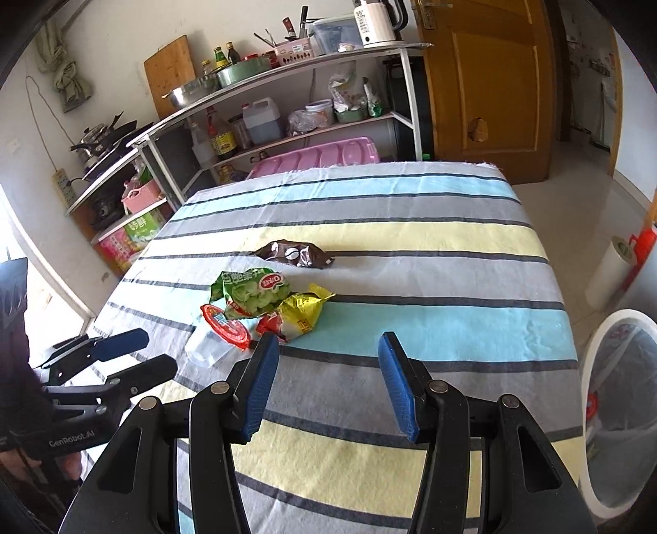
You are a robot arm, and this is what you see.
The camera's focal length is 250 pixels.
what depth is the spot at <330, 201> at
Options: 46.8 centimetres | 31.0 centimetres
31.0 centimetres
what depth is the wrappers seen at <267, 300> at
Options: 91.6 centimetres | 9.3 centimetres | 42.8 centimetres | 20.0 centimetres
20.0 centimetres
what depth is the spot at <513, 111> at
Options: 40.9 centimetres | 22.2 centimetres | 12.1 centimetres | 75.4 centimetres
75.4 centimetres
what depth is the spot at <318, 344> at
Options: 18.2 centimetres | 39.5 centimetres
18.2 centimetres
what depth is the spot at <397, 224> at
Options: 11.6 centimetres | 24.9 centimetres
24.9 centimetres
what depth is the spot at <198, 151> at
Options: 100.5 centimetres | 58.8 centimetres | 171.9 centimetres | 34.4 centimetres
100.5 centimetres
